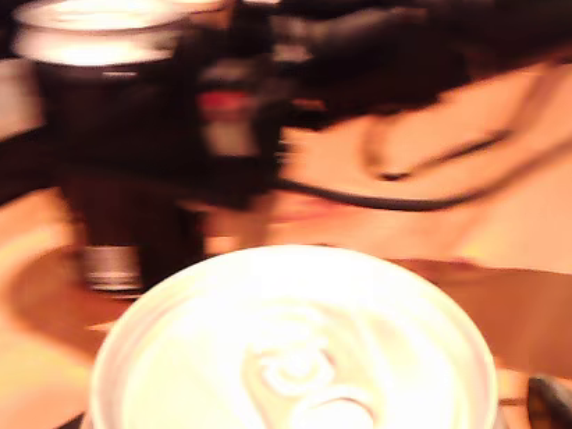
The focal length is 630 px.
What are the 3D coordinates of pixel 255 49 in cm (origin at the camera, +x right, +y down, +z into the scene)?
(-1.0, -5.6, 22.1)

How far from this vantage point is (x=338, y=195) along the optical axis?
1.162ft

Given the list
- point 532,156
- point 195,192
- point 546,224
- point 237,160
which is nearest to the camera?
point 237,160

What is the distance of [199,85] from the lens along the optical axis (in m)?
0.181

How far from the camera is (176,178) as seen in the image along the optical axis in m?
0.213

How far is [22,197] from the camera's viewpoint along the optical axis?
1.151ft

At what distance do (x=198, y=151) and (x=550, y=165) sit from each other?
0.275 meters

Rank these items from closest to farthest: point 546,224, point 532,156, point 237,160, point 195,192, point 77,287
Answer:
point 237,160 < point 195,192 < point 77,287 < point 546,224 < point 532,156

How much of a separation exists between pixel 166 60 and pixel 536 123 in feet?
1.091

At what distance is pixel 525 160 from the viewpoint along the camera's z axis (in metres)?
0.391

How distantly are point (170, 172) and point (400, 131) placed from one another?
0.826 ft

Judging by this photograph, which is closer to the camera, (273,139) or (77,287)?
(273,139)

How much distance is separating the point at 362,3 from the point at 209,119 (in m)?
0.067

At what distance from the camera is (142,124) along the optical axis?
20.8cm

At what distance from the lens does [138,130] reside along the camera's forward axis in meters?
0.210

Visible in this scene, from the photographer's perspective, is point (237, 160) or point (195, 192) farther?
point (195, 192)

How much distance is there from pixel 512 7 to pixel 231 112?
0.095 metres

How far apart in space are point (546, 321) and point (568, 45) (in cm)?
11.5

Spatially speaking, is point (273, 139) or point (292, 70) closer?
point (273, 139)

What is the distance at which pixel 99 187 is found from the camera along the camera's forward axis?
22.8cm

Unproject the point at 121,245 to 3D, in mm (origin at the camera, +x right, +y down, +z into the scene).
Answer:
(-63, 12, 245)

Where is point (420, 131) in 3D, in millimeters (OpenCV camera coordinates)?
(92, -56, 432)

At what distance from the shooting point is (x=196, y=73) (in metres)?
0.181
